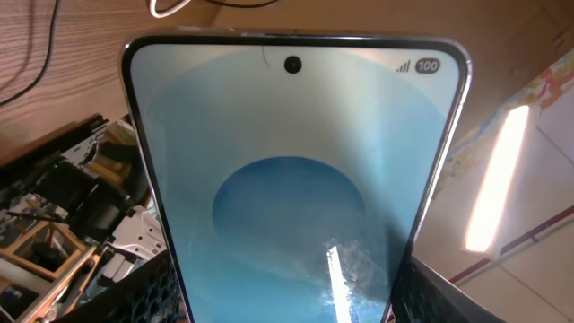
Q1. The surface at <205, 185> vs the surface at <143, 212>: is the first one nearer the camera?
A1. yes

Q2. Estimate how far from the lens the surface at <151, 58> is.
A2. 0.064 m

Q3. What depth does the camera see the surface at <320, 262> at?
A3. 0.092 m

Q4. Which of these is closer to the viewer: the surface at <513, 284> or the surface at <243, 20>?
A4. the surface at <243, 20>

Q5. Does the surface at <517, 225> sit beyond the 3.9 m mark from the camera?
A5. no

